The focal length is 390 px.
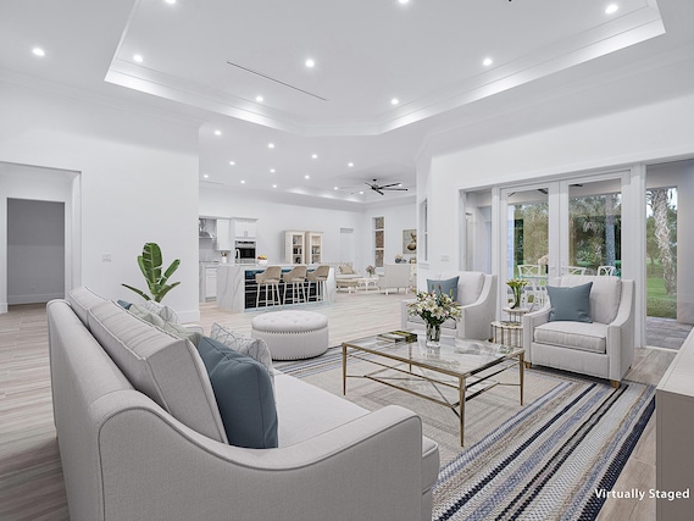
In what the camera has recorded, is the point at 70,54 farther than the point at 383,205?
No

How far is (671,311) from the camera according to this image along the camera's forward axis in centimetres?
451

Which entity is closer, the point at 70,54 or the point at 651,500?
the point at 651,500

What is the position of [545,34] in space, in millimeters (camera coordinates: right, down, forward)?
(2102, -2390, 4176)

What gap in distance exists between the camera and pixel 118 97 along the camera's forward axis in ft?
16.6

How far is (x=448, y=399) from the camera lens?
2742 mm

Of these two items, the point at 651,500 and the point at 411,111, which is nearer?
the point at 651,500

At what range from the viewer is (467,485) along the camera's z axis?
1.84 metres

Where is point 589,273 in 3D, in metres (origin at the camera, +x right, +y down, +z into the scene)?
(3.04, 0.17, 4.96)

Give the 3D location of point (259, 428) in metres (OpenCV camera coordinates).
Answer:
(-0.24, 0.46, 1.06)

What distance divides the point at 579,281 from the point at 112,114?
6006mm

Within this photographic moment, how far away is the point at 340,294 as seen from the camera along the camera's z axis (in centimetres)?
1044

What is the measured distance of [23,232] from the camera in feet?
27.2

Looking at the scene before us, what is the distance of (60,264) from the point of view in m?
8.68

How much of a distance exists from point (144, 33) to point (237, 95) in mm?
1676

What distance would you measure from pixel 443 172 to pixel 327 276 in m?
3.46

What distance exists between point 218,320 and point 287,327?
280cm

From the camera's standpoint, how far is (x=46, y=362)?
147 inches

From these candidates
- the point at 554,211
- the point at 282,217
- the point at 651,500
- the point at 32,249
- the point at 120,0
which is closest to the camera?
the point at 651,500

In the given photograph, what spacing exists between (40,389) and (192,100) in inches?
157

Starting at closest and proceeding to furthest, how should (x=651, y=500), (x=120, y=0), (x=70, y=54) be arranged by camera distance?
(x=651, y=500), (x=120, y=0), (x=70, y=54)

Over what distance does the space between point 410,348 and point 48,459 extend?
7.47 ft

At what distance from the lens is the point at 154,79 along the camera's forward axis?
4938 mm
